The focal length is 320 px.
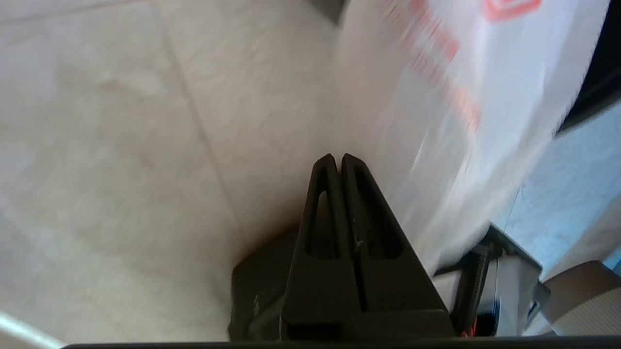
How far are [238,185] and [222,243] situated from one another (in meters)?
0.129

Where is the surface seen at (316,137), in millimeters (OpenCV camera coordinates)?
(9, -64, 499)

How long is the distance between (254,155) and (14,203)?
1.098ft

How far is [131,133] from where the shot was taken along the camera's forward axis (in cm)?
42.0

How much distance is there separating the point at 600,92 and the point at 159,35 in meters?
0.416

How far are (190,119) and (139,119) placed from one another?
0.063 meters

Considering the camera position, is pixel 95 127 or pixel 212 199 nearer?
pixel 95 127

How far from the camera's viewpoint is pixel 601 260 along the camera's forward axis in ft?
3.356

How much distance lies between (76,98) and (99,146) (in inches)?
2.65

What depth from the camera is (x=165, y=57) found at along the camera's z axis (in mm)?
380

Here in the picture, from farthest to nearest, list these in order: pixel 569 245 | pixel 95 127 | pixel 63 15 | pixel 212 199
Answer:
pixel 569 245, pixel 212 199, pixel 95 127, pixel 63 15

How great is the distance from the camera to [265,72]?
42.1 cm

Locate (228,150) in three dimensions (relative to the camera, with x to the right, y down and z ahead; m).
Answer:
(-0.123, -0.042, 0.471)

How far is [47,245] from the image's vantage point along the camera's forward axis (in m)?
0.485

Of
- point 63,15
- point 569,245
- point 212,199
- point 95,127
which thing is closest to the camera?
point 63,15

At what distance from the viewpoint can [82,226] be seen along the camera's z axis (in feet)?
1.575

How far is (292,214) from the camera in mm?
577

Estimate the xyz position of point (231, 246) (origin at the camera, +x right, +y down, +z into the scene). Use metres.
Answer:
(-0.147, 0.127, 0.585)

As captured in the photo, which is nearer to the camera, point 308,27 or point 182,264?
point 308,27

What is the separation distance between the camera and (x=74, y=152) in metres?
0.417

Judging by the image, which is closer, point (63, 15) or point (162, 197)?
point (63, 15)

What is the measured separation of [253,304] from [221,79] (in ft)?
1.055

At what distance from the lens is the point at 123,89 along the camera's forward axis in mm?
388
